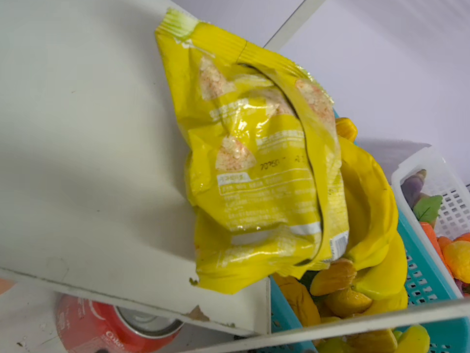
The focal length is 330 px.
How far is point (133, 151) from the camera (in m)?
0.167
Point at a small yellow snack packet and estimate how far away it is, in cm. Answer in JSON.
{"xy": [255, 113], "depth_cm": 15.1}
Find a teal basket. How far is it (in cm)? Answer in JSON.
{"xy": [451, 334], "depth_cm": 39.8}
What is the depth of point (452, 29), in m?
0.406
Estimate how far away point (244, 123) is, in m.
0.152
